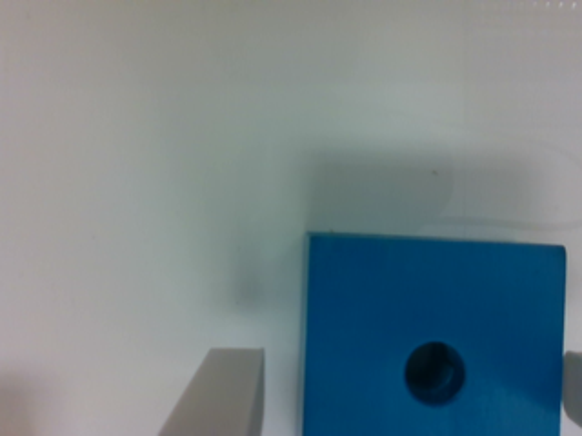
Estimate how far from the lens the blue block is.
150 mm
